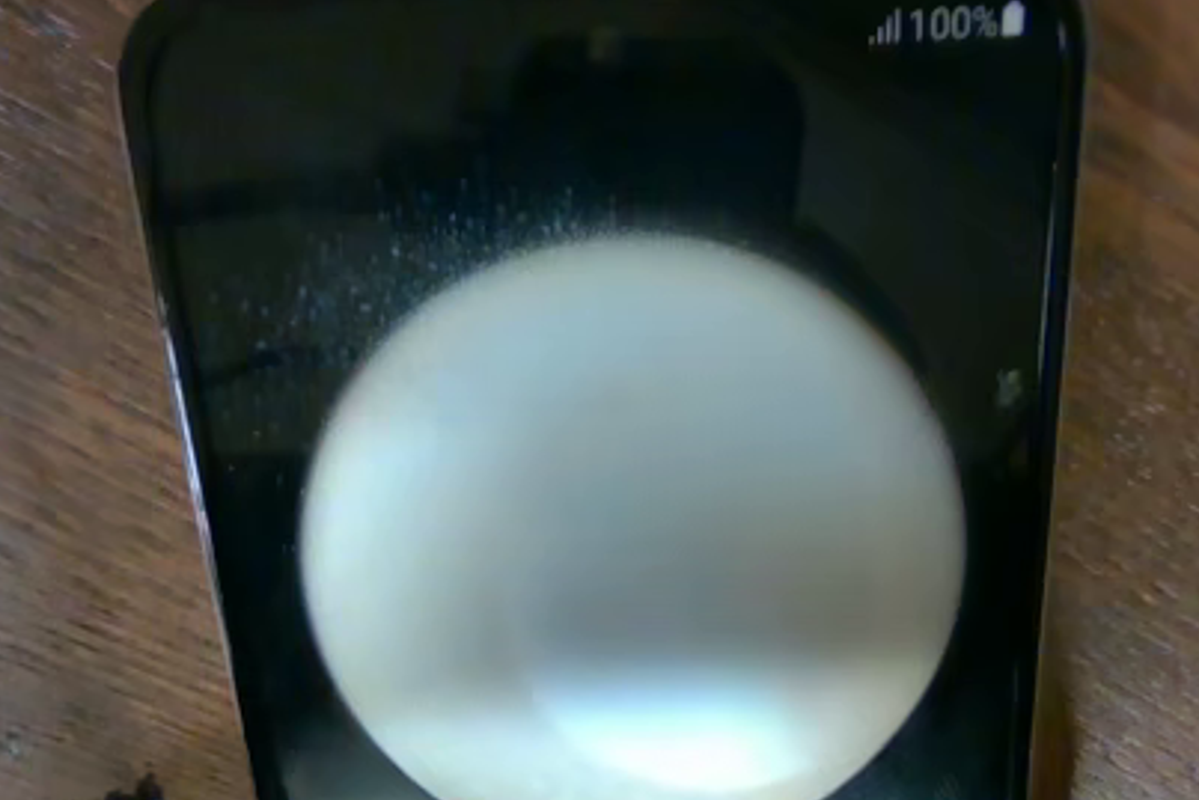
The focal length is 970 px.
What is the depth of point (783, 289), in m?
0.08
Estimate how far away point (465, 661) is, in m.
0.09
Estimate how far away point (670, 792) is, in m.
0.09
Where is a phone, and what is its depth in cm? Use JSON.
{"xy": [394, 138], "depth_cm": 7.6}
